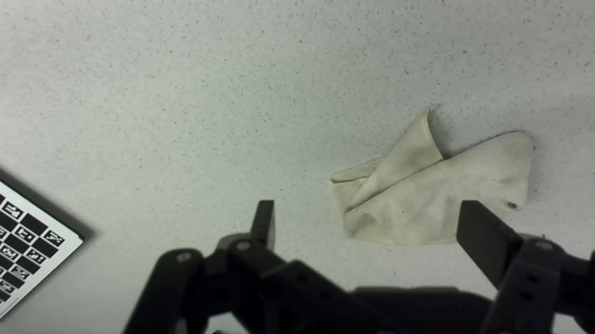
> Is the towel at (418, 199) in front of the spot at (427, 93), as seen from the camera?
no
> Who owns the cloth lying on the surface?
I can't tell from the photo who owns the cloth.
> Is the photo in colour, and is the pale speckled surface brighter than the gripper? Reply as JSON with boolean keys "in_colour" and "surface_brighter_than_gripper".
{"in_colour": true, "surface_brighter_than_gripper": true}
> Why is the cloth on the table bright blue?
It isn't blue; it's cream or beige.
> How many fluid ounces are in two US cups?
Two US cups hold 16 US fluid ounces.
